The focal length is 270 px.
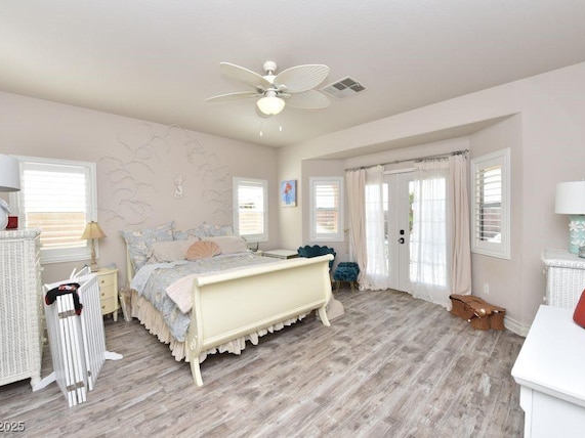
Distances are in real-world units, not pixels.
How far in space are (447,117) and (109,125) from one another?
4445mm

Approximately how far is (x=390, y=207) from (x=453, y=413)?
322 centimetres

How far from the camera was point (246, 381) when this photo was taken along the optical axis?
7.33ft

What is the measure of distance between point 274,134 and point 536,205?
145 inches

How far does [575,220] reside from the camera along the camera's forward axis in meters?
2.33

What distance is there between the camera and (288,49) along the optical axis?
2.24 metres

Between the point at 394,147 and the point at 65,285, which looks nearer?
the point at 65,285

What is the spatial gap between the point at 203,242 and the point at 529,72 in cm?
431

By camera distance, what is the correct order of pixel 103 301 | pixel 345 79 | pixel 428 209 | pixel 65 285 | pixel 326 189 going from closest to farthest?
pixel 65 285
pixel 345 79
pixel 103 301
pixel 428 209
pixel 326 189

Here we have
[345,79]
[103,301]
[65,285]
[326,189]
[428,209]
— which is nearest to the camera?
[65,285]

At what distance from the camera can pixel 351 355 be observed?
260 cm

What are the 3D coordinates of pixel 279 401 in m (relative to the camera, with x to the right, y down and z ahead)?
(-0.10, 1.35, 1.98)

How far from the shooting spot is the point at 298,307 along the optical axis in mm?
3019

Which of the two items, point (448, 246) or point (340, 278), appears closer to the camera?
point (448, 246)

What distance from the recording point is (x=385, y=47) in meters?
2.24

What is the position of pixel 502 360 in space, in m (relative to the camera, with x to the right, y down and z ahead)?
(1.93, 1.31, 2.45)

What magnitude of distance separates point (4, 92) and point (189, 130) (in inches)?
81.1

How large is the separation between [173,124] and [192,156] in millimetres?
547

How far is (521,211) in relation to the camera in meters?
2.88

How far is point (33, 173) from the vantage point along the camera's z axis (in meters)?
3.18

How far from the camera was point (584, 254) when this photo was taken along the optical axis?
84.6 inches

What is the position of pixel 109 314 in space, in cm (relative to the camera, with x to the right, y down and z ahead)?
(-245, 128, 360)

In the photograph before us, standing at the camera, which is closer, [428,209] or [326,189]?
[428,209]
